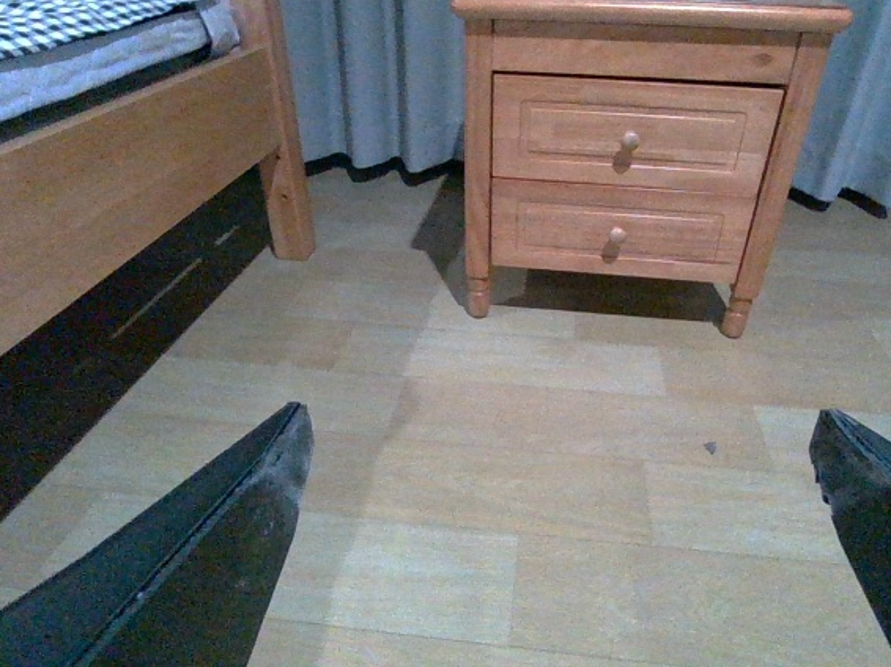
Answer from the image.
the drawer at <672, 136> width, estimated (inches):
5.2
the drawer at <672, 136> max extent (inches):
14.2
